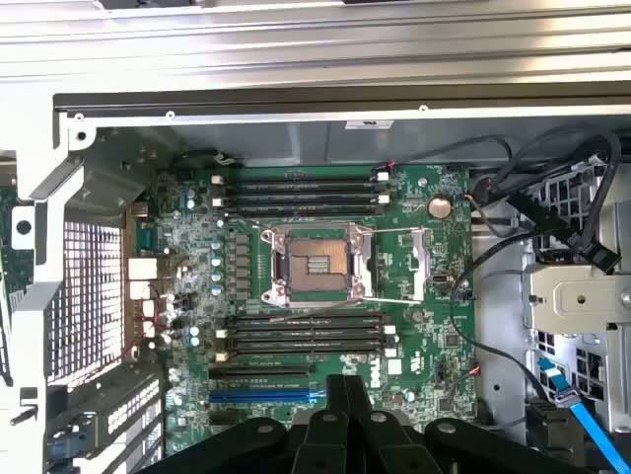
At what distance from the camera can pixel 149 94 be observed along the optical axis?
208mm

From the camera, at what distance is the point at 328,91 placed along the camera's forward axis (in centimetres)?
20.8

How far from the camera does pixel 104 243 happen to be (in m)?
0.297

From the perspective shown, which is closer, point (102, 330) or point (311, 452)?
point (311, 452)

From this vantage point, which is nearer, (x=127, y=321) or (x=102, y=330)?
(x=102, y=330)

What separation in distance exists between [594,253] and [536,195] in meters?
0.098

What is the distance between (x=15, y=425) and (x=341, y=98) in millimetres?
244

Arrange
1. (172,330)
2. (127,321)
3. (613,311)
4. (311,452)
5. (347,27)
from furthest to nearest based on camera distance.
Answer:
(347,27) > (172,330) > (127,321) > (613,311) > (311,452)

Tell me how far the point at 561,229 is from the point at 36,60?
51.3 cm

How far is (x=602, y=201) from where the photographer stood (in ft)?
0.859

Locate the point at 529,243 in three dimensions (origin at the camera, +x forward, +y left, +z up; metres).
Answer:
(0.360, -0.201, -0.002)

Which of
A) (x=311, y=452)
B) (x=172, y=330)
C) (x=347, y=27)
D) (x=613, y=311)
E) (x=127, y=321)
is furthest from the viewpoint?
(x=347, y=27)

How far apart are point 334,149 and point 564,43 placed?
26.1 cm

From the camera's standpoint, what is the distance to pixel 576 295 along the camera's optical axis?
0.271m

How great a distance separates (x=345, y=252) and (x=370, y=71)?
17.7cm

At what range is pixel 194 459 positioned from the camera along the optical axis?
0.087m

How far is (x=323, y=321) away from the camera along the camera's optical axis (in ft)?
1.162

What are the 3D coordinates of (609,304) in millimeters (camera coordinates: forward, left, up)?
(270, -208, -44)

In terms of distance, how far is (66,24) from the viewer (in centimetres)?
38.6

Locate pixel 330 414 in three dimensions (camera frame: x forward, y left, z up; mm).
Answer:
(109, -5, -49)

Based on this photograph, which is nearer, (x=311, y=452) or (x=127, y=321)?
(x=311, y=452)

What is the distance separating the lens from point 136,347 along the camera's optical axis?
1.087 ft

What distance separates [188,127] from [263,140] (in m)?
0.053
